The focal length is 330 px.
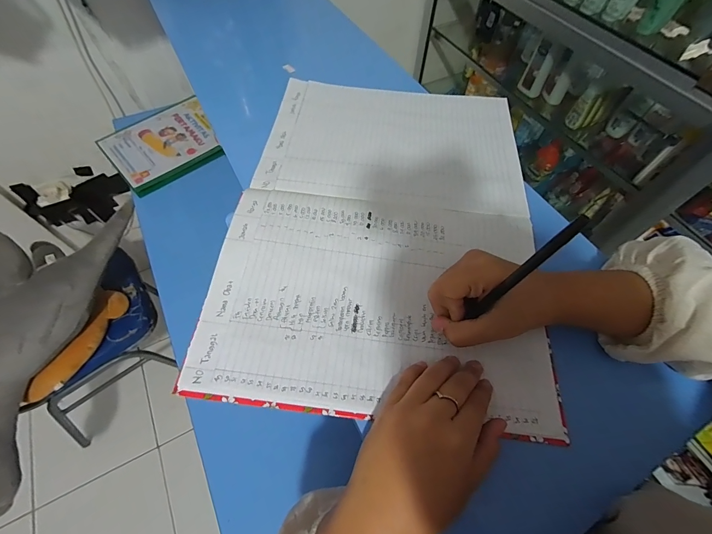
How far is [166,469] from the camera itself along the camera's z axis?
116.2cm

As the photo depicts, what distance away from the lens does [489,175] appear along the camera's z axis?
0.372 metres

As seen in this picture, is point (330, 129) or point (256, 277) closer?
point (256, 277)

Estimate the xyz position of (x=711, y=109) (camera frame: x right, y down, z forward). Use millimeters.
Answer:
(705, -313, 644)

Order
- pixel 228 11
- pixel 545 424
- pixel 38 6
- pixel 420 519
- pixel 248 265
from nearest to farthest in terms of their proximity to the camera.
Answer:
pixel 420 519
pixel 545 424
pixel 248 265
pixel 228 11
pixel 38 6

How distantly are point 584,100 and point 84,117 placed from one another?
57.98 inches

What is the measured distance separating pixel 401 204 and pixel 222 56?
66.1 cm

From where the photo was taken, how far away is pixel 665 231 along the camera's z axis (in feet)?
2.599

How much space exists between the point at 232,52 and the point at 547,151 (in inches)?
38.16

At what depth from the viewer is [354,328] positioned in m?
0.285

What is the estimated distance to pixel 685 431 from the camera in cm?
25.5

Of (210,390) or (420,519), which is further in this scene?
(210,390)

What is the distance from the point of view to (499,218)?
33.9cm

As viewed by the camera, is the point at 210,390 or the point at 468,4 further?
the point at 468,4

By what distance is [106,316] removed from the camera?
90.7cm

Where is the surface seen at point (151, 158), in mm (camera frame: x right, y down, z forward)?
(-536, -285, 854)

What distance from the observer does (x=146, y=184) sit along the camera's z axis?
0.817 metres

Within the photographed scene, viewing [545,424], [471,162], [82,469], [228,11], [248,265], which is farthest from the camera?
[82,469]

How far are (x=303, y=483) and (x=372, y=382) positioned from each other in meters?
0.382

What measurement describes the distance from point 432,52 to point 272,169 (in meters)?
1.332

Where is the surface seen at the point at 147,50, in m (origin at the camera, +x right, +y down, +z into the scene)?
(-0.593, -0.616, 0.924)

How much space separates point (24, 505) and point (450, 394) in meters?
1.618

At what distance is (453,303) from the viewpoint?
25.3cm
